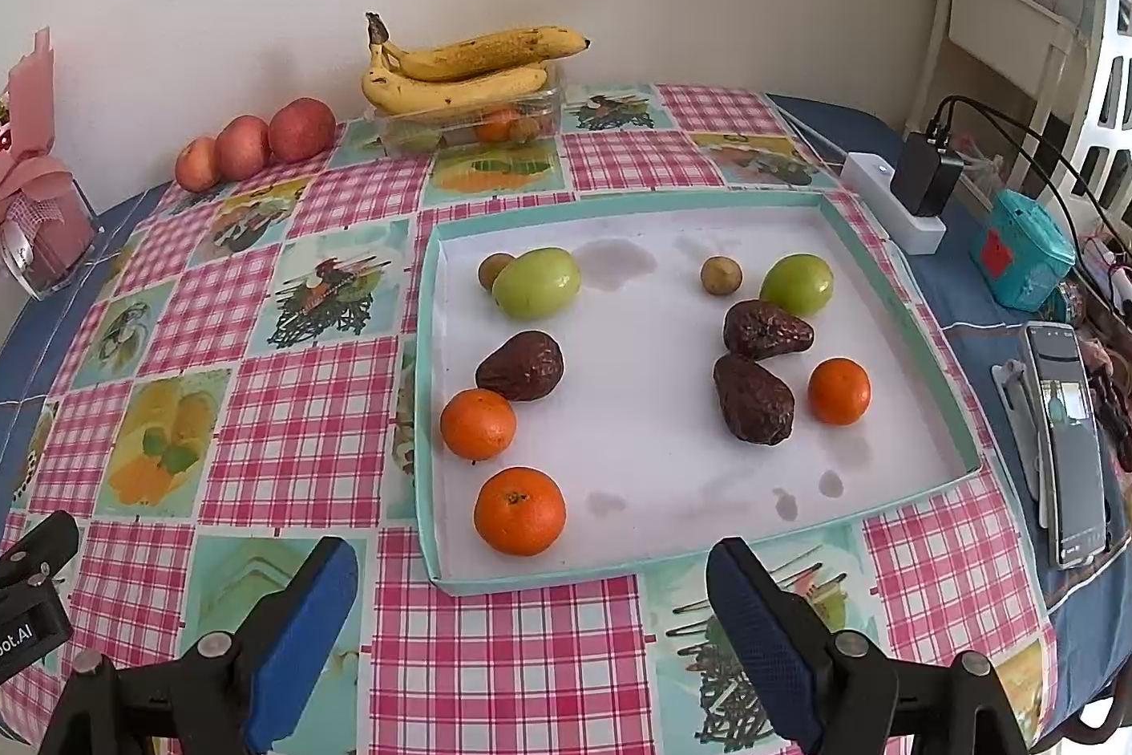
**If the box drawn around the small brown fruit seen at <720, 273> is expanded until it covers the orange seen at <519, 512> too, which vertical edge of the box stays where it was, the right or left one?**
right

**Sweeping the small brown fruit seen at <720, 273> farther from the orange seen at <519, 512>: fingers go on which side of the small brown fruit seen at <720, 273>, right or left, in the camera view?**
left

